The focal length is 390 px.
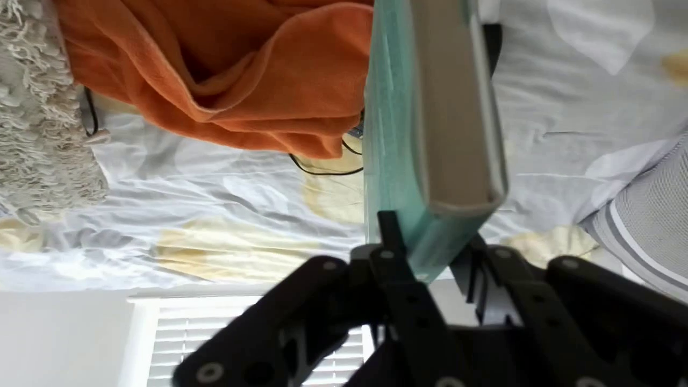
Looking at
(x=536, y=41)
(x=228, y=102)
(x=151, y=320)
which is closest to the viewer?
(x=228, y=102)

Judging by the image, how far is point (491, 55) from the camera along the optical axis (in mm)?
426

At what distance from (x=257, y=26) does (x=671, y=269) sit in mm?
808

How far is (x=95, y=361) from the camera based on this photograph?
1.228 meters

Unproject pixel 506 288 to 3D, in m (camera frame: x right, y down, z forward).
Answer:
(0.041, 0.024, 0.101)

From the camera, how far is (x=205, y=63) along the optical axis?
37.6 centimetres

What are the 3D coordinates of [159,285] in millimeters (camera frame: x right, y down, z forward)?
(-496, 241, 1052)

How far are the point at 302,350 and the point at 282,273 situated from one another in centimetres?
91.2

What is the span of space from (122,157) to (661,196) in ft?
2.823

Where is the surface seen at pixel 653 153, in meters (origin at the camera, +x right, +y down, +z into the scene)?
(0.508, -0.069, 0.652)

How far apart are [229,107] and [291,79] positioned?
70 mm

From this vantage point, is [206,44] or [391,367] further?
[206,44]

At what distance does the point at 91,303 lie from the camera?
4.294ft

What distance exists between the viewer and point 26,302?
1.307 meters

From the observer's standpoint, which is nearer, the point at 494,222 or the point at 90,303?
the point at 494,222

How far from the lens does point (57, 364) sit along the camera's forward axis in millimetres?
1222

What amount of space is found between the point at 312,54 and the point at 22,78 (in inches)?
9.58

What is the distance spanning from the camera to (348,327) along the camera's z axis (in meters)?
0.122

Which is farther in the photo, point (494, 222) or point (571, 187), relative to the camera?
point (494, 222)

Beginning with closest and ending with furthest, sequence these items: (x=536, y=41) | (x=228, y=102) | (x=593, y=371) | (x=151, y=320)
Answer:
1. (x=593, y=371)
2. (x=228, y=102)
3. (x=536, y=41)
4. (x=151, y=320)

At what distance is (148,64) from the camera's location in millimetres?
326

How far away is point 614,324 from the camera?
105 millimetres

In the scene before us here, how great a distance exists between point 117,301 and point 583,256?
1409mm
